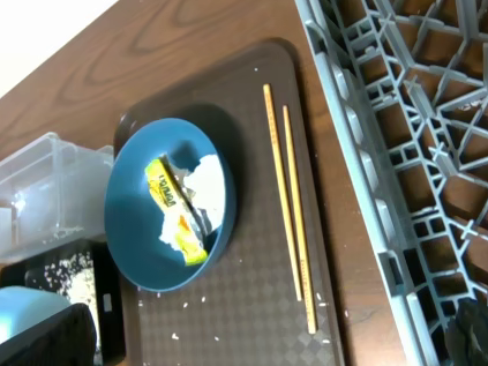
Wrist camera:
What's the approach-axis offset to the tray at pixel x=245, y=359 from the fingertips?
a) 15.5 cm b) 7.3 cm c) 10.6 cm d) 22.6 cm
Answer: d)
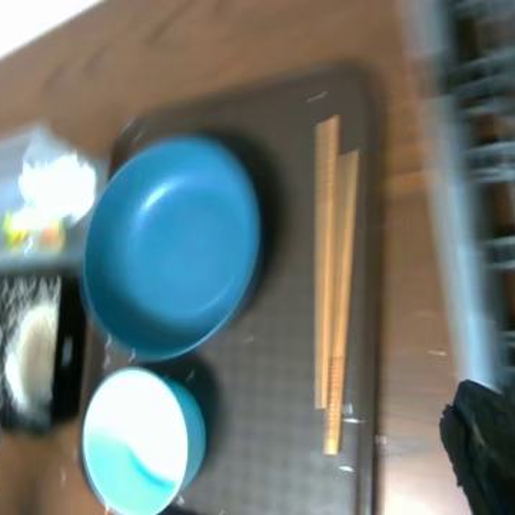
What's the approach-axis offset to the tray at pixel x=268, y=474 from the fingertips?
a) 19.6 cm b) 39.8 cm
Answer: a)
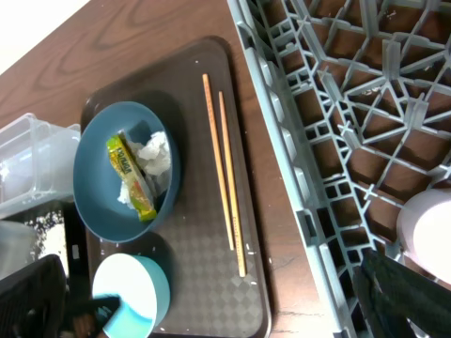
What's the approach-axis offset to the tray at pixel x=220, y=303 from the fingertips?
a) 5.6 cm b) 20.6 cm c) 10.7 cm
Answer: b)
